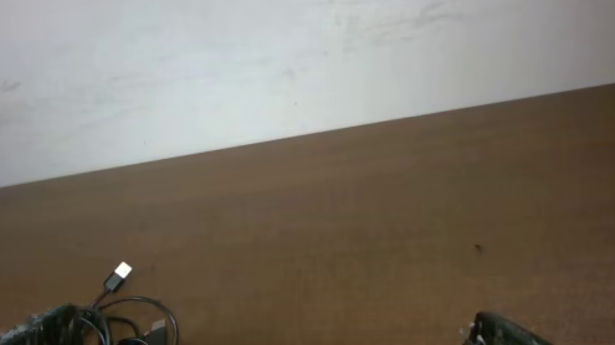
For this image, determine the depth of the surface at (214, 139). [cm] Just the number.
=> 65.2
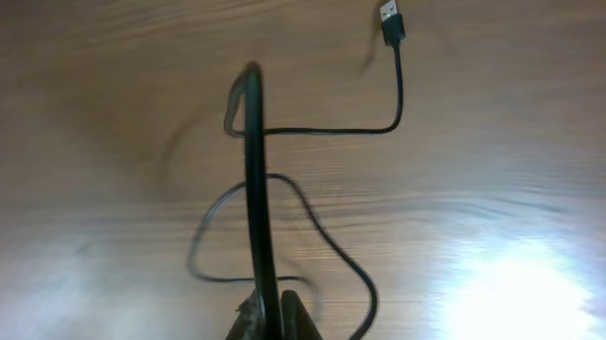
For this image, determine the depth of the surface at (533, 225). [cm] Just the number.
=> 29.2
